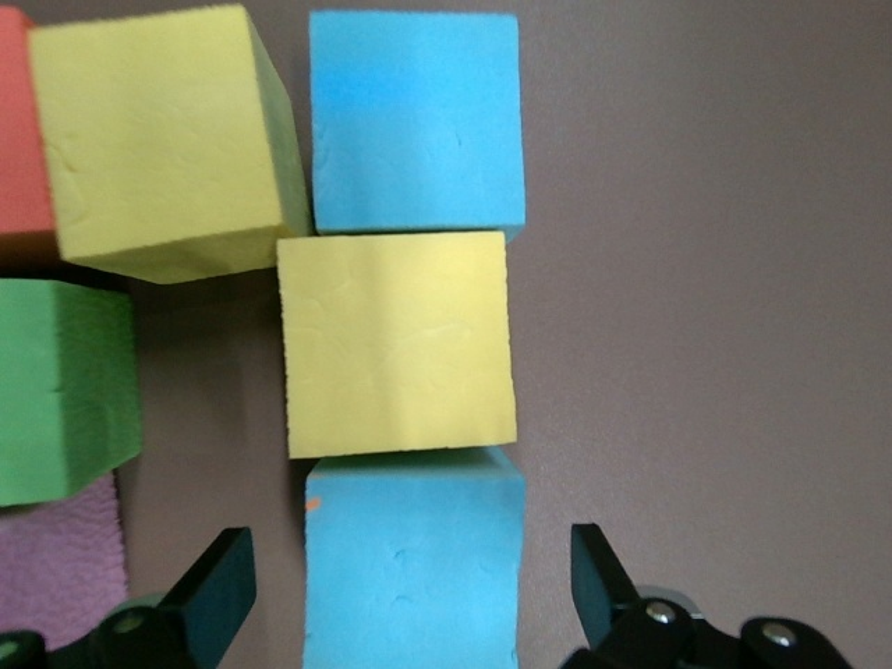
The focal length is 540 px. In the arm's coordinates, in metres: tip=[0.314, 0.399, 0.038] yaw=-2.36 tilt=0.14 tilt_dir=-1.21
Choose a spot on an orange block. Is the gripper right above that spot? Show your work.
Orange block: pixel (25, 208)
Where the gripper would land: (413, 532)
Offset right in the picture ≈ -0.101 m
Offset up in the picture ≈ 0.095 m
Picture right, in the arm's axes = (cos(yaw), sin(yaw)) = (cos(-2.36), sin(-2.36)) = (-0.710, -0.704)
Picture up, in the arm's axes = (-sin(yaw), cos(yaw)) = (0.704, -0.710)
Move = offset right × picture right + offset up × picture up = -0.101 × (-0.710, -0.704) + 0.095 × (0.704, -0.710) = (0.139, 0.004) m
New position = tip + move = (0.314, 0.399) + (0.139, 0.004) = (0.453, 0.403) m
Distance to move = √(0.139² + 0.004²) = 0.139 m
Lined up (within 0.02 m)? 0.139 ≥ 0.02, so no
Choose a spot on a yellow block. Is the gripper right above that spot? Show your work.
Yellow block: pixel (395, 319)
Where the gripper would land: (413, 532)
Offset right in the picture ≈ -0.004 m
Offset up in the picture ≈ 0.065 m
Picture right, in the arm's axes = (cos(yaw), sin(yaw)) = (cos(-2.36), sin(-2.36)) = (-0.710, -0.704)
Picture up, in the arm's axes = (-sin(yaw), cos(yaw)) = (0.704, -0.710)
Move = offset right × picture right + offset up × picture up = -0.004 × (-0.710, -0.704) + 0.065 × (0.704, -0.710) = (0.049, -0.043) m
New position = tip + move = (0.314, 0.399) + (0.049, -0.043) = (0.363, 0.356) m
Distance to move = √(0.049² + (-0.043)²) = 0.065 m
Lined up (within 0.02 m)? 0.065 ≥ 0.02, so no
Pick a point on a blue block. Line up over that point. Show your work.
Blue block: pixel (416, 91)
Where the gripper would land: (413, 532)
Offset right in the picture ≈ 0.002 m
Offset up in the picture ≈ 0.128 m
Picture right, in the arm's axes = (cos(yaw), sin(yaw)) = (cos(-2.36), sin(-2.36)) = (-0.710, -0.704)
Picture up, in the arm's axes = (-sin(yaw), cos(yaw)) = (0.704, -0.710)
Move = offset right × picture right + offset up × picture up = 0.002 × (-0.710, -0.704) + 0.128 × (0.704, -0.710) = (0.089, -0.092) m
New position = tip + move = (0.314, 0.399) + (0.089, -0.092) = (0.403, 0.307) m
Distance to move = √(0.089² + (-0.092)²) = 0.128 m
Lined up to begin with (within 0.02 m)? 0.128 ≥ 0.02, so no
